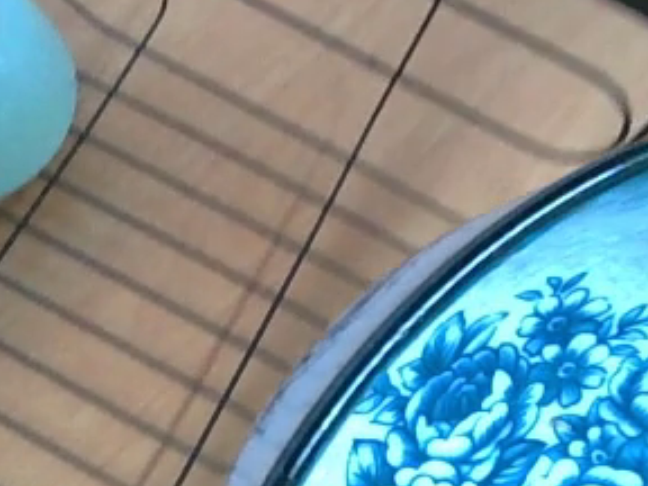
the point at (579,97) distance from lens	50.6 cm.
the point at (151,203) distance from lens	41.5 cm.
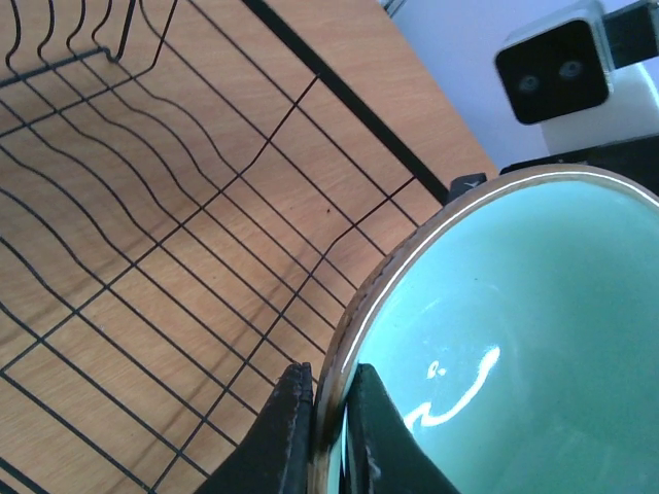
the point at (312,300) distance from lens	40.6 cm.
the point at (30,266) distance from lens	27.5 cm.
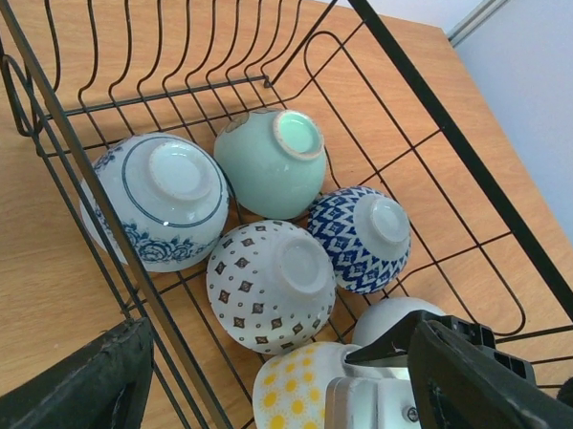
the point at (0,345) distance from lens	24.1 cm.
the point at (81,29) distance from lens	36.2 cm.
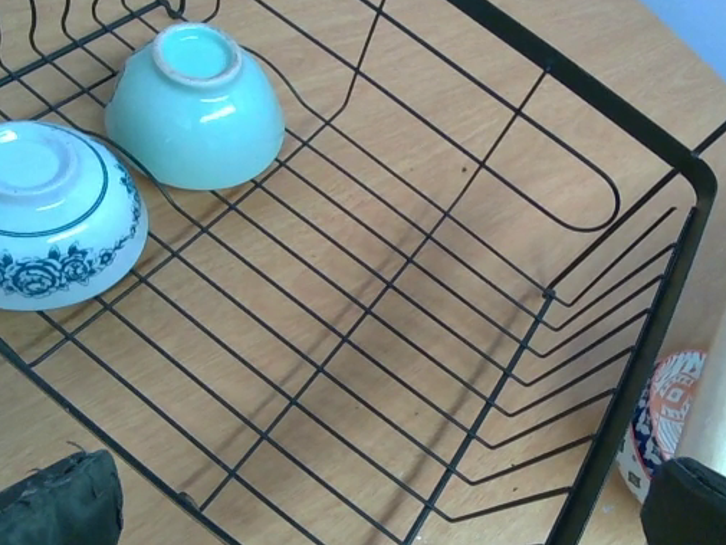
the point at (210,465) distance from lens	31.5 cm.
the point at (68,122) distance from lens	39.1 cm.
